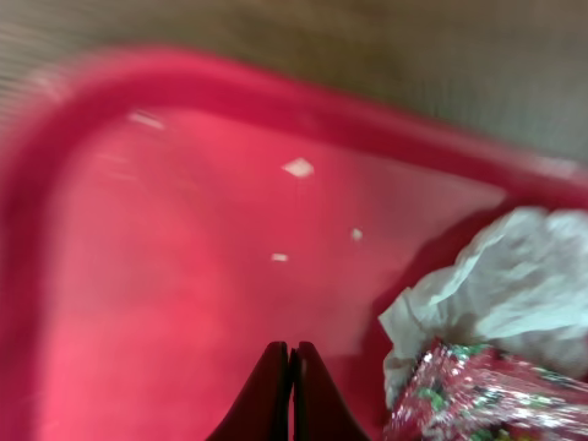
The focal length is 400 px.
1. What's the depth of point (408,311) in this frame, in cm? Round it.
14 centimeters.
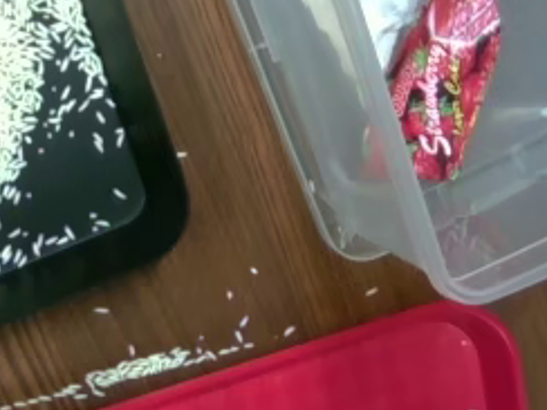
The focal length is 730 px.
2. What's the depth of point (270,350) in this frame, in cm? Round it.
37 centimeters.
